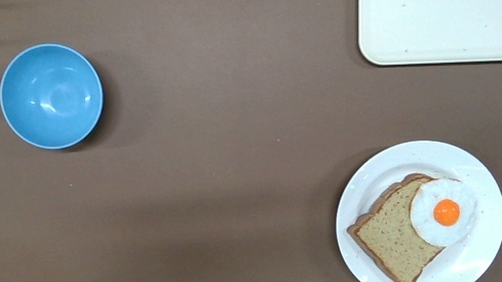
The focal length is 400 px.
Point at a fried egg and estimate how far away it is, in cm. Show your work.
Pixel: (443, 204)
Edges: (436, 245), (448, 179)
Size in the image = sqrt((448 - 436)^2 + (245 - 179)^2) = 67 px
Actual size ≈ 9.0 cm
Depth = focal length * actual size / size in the image = 400 * 9.0 / 67 = 53.7 cm
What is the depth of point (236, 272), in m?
0.570
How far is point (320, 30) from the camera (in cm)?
53.7
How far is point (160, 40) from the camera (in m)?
0.545
